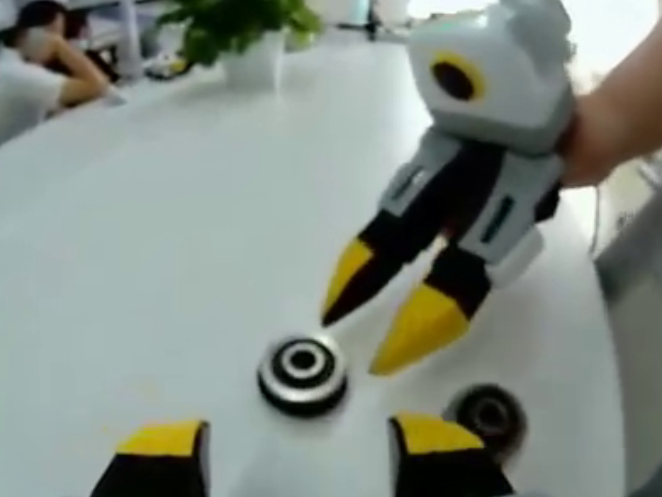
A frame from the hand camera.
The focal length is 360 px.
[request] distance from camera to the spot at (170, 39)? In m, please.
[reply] Roughly 1.128 meters.
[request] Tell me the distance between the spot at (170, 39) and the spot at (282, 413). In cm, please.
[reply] Roughly 143.8 centimeters.
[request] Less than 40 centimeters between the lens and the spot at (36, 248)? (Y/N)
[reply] Y.
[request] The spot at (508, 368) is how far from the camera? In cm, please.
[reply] Roughly 18.5 centimeters.
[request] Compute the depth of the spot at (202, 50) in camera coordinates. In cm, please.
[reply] Roughly 64.6 centimeters.
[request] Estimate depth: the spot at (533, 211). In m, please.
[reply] Roughly 0.141 meters.
